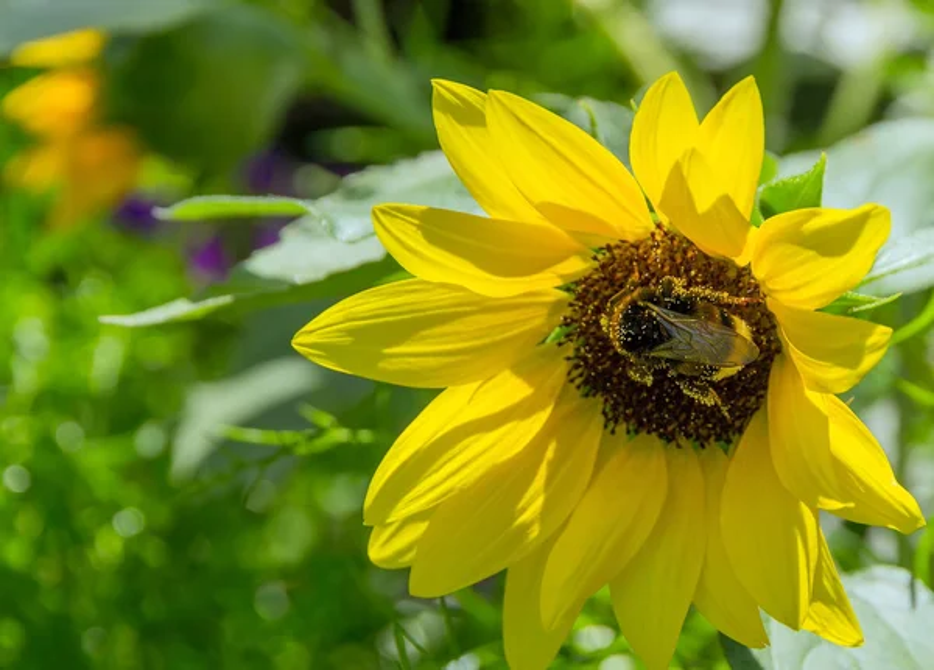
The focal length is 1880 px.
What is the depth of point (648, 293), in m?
0.237
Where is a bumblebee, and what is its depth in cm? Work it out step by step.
Position in the image: (679, 337)
Edge pixels: (604, 312), (755, 359)
Span in the image = sqrt((755 - 604)^2 + (359 - 312)^2) = 158 px
Physical span ≈ 2.0 cm
Depth = focal length * physical span / span in the image = 1880 * 2.0 / 158 = 23.8 cm
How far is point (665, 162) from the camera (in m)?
0.216
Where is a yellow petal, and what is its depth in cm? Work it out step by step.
Position in the image: (427, 332)
Edge pixels: (293, 342), (558, 320)
Span in the image = sqrt((558 - 293)^2 + (342 - 320)^2) = 266 px
Physical span ≈ 3.3 cm
Depth = focal length * physical span / span in the image = 1880 * 3.3 / 266 = 23.3 cm
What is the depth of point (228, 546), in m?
0.330
